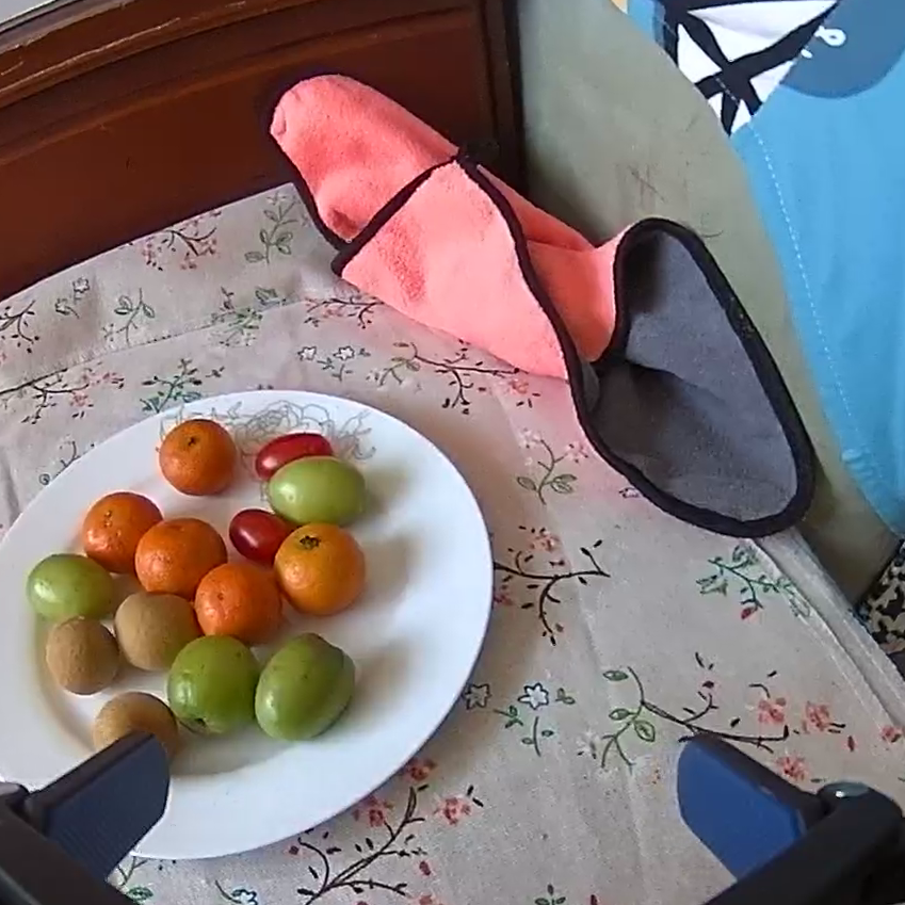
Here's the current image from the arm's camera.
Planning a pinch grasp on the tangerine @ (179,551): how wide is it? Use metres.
Around 0.034m, I'd say.
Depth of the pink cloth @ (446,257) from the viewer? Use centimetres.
The camera is 39.1cm from the pink cloth @ (446,257).
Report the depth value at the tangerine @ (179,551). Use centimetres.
The tangerine @ (179,551) sits about 27.9cm away.
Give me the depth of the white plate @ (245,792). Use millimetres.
242mm from the camera.
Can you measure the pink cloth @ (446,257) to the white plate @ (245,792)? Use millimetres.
That's roughly 282mm.
